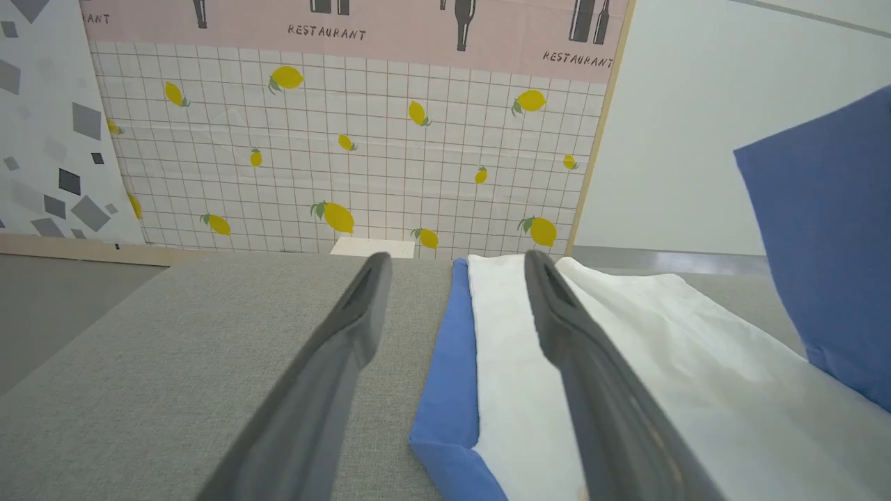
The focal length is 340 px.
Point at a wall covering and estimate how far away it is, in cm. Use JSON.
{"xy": [326, 119], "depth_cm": 84.8}
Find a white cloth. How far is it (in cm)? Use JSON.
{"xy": [787, 435], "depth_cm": 25.2}
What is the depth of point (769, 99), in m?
1.001
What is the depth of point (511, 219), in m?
0.985
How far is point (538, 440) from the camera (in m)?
0.237
